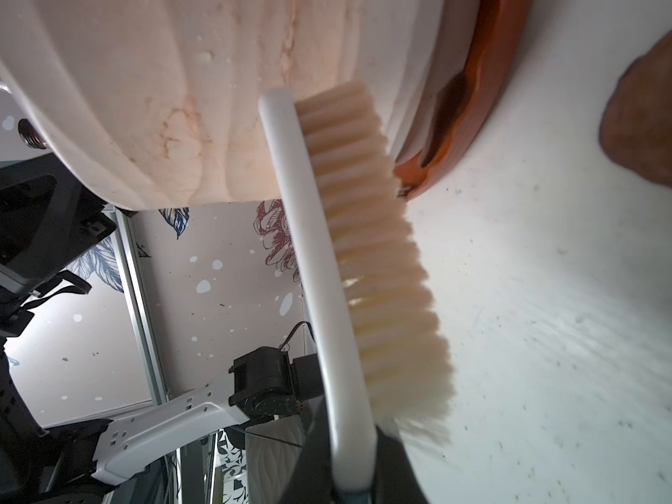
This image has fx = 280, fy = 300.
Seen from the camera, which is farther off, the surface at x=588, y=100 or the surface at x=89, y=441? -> the surface at x=89, y=441
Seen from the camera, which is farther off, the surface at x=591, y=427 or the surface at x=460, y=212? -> the surface at x=460, y=212
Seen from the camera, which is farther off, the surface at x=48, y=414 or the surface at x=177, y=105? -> the surface at x=48, y=414
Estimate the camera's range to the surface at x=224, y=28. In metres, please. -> 0.081 meters
